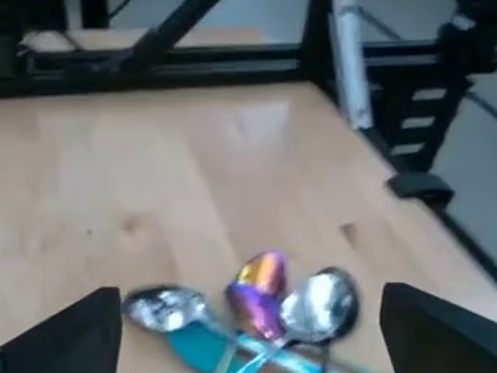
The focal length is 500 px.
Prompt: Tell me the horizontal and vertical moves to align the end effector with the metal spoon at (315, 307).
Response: 63 mm right and 112 mm down.

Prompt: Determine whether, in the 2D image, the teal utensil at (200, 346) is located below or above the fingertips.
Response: Below.

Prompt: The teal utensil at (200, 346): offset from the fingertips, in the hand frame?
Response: 12 mm left, 126 mm down and 163 mm forward.

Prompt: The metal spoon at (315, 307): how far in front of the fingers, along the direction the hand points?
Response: 186 mm.

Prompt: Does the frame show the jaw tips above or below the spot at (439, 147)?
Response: Below.

